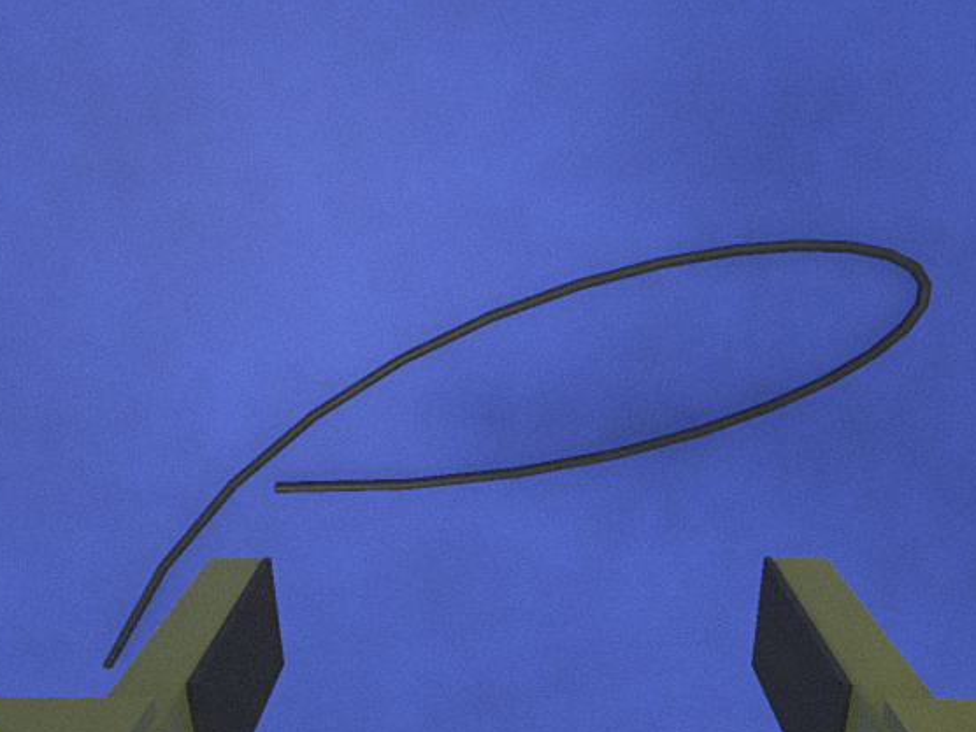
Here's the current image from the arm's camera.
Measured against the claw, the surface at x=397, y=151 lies left.
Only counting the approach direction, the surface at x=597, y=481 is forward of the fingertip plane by 4 inches.
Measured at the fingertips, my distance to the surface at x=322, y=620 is 6 inches.
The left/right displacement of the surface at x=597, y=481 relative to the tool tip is 1 inch right.
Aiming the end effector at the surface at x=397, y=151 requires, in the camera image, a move up.
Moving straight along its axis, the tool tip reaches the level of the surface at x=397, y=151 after 4 inches.
